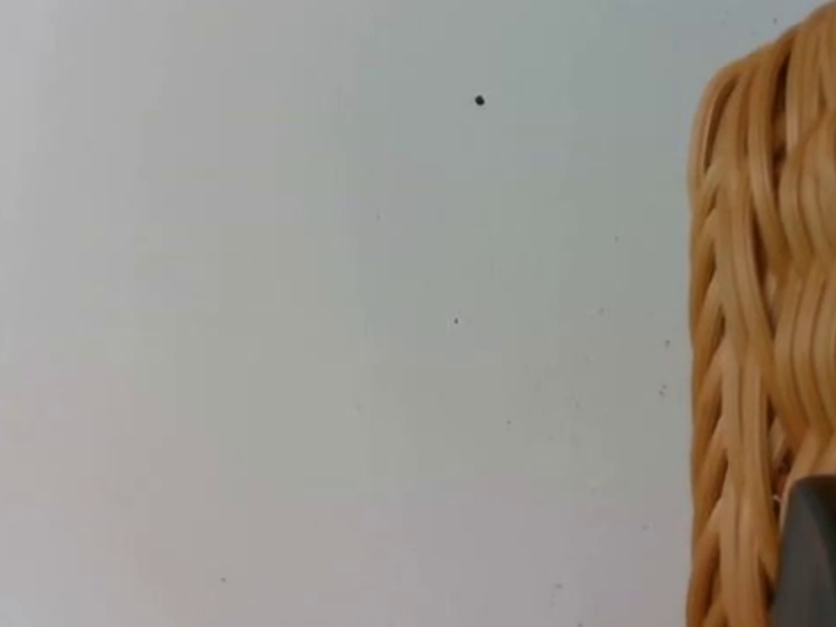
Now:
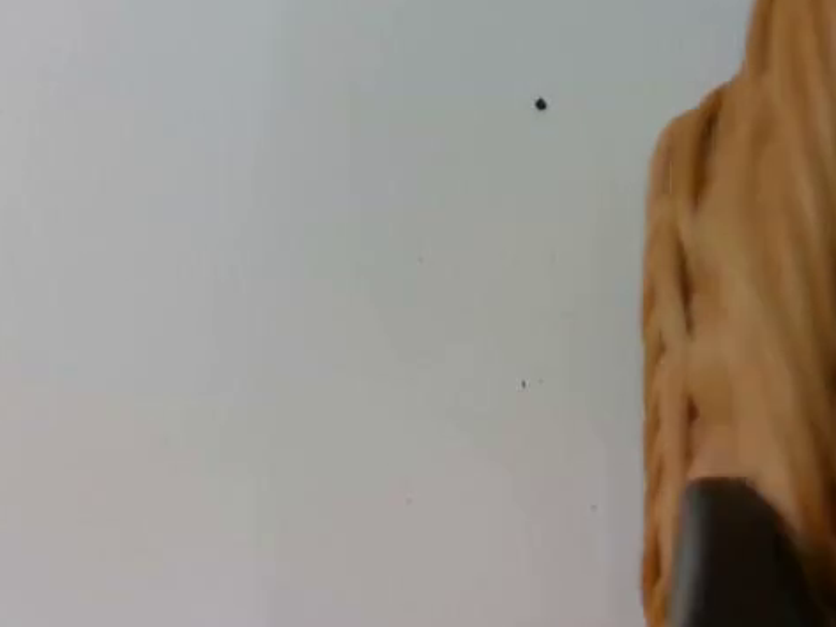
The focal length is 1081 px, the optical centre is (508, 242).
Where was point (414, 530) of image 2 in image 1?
[362, 434]
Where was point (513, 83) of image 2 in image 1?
[459, 83]
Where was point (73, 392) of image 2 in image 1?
[94, 306]
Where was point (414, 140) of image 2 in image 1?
[376, 123]
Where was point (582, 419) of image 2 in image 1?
[503, 354]
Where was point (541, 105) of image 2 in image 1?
[480, 100]
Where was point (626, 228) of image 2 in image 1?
[546, 204]
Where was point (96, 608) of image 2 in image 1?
[105, 476]
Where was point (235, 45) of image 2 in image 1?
[235, 40]
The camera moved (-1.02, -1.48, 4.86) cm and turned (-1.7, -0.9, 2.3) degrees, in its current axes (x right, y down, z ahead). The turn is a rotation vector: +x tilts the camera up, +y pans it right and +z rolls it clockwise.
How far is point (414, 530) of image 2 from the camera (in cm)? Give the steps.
Match in image 1: (362, 434)
Lens distortion: small
Without the rotation = (362, 434) rotated by (1.7, 0.9, -2.3) degrees = (387, 406)
Parallax in y = 406 - 530 = -124 px
Pixels from centre = 406 - 242 = 164 px
Depth = (focal length * move down - pixels from centre * move ahead) / parallax = (1081 * (-1.48) - 164 * 4.86) / (-124) = (-1599.88 - 797.04) / (-124) = -2396.92 / (-124) = 19.3 cm
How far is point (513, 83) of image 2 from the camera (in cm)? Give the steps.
Match in image 1: (459, 83)
Lens distortion: small
Without the rotation = (459, 83) rotated by (1.7, 0.9, -2.3) degrees = (469, 52)
Parallax in x = 469 - 513 = -44 px
Pixels from centre = 469 - 508 = -39 px
Depth = (focal length * move right - pixels from centre * move ahead) / parallax = (1081 * (-1.02) - (-39) * 4.86) / (-44) = (-1102.62 - (-189.54)) / (-44) = -913.08 / (-44) = 20.8 cm
